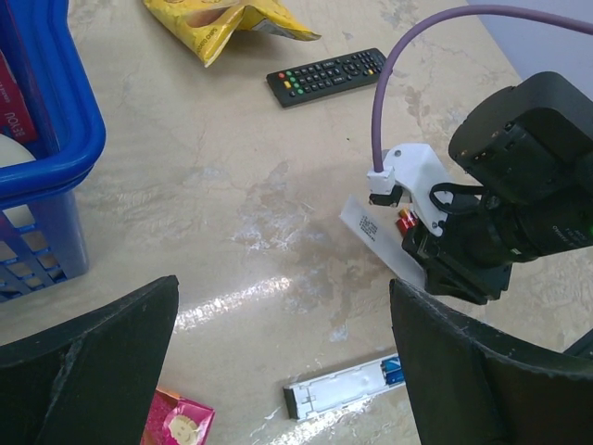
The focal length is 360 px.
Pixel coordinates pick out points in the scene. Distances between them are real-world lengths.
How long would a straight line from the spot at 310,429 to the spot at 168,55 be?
43 cm
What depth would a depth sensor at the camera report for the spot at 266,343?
33 cm
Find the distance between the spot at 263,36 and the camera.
49 cm
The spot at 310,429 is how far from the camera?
32 cm
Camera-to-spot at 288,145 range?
43 cm
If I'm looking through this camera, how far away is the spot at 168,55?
42 cm
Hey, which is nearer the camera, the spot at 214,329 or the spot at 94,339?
the spot at 94,339
